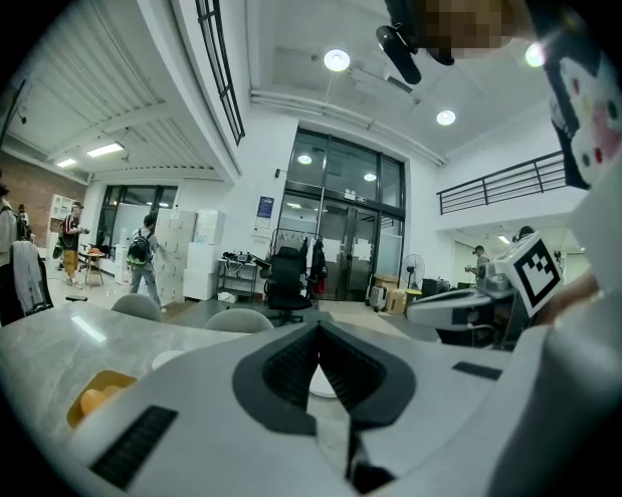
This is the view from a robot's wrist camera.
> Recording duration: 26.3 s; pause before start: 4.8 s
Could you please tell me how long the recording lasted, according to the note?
The recording lasted 26.3 seconds.
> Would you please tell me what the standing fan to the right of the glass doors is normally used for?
It is normally used to move air and keep people cool.
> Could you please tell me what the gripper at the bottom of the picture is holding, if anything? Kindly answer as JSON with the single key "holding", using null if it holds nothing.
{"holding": null}
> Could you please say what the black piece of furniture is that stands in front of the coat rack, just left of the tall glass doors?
It is a black office chair.
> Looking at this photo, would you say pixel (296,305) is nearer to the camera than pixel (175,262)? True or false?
True.
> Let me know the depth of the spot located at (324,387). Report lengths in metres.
~0.30 m.
